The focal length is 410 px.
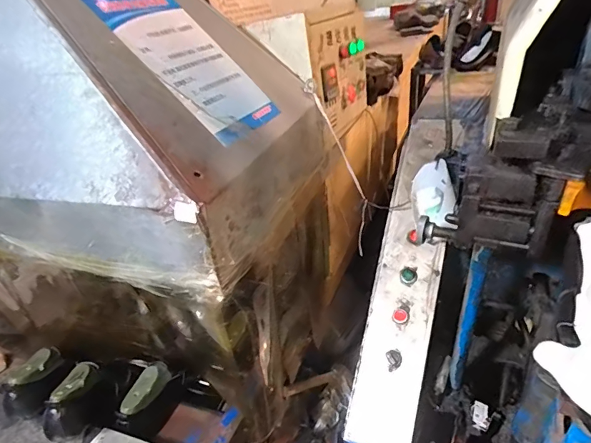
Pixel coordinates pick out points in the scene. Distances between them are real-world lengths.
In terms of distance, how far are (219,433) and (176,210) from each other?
0.477 m

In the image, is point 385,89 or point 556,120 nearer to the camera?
point 556,120

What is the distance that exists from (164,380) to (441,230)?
0.610 metres

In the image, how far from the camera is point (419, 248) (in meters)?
0.906

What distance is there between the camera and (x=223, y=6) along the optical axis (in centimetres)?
216.5

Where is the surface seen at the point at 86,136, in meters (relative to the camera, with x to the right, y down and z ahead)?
(-0.302, -0.121, 0.605)

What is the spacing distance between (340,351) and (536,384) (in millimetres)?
777

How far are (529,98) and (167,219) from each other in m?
0.720

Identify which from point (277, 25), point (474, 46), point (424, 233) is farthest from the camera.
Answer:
point (474, 46)

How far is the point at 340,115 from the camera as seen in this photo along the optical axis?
1.122 m

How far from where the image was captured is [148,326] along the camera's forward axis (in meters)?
1.065

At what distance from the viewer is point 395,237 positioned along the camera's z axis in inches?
37.03

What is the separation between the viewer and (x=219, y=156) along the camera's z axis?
2.064 ft

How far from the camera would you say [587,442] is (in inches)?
17.94

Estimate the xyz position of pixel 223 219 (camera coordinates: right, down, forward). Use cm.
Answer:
(-10.6, 0.0, 60.3)

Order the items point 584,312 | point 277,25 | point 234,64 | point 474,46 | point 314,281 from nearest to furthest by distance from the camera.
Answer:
1. point 584,312
2. point 234,64
3. point 277,25
4. point 314,281
5. point 474,46

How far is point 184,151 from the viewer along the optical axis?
0.593 m

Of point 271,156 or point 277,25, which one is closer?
point 271,156

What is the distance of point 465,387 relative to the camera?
926mm

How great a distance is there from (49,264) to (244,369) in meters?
0.484

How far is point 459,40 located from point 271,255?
4.662 feet

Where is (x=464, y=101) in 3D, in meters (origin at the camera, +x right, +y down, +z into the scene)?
(0.432, -0.301, 1.116)
